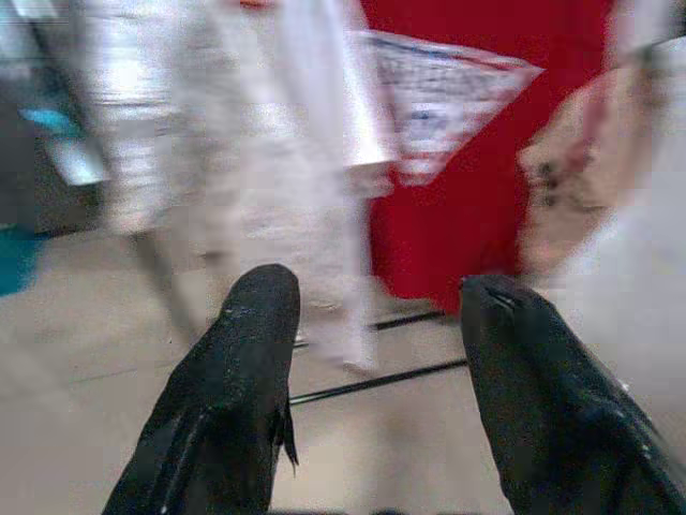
Given 180 millimetres, is point 189,118 nearer the camera than that?
Answer: Nope.
What is the distance between the camera and point 342,148 (millimetres)?
Answer: About 452 millimetres.
Out of point 269,330 and point 573,205, which is closer in?
Answer: Point 269,330.
What's the distance to point 332,391 from the camera position (millimetres)?
Answer: About 921 millimetres.
What depth would a depth sensor at the camera report for point 415,398 (millimetres)?
Answer: About 903 millimetres.
How far is point 346,69 from me, looking through this camera (millimetres)?
Answer: About 416 millimetres.
Point 415,398 is how far from point 269,330 (millimetres)?
Answer: About 890 millimetres.
